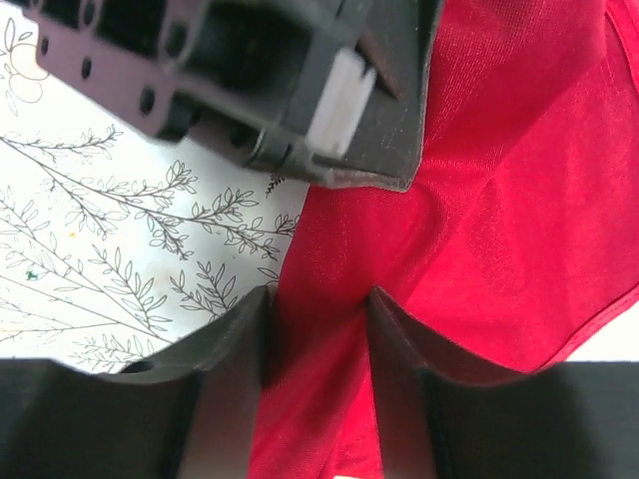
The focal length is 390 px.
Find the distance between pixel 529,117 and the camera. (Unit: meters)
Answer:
Looks like 0.119 meters.
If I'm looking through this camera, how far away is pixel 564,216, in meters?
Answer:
0.161 meters, roughly.
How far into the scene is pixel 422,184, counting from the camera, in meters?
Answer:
Estimated at 0.136 meters.
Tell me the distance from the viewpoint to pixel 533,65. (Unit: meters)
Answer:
Somewhere near 0.103 meters.
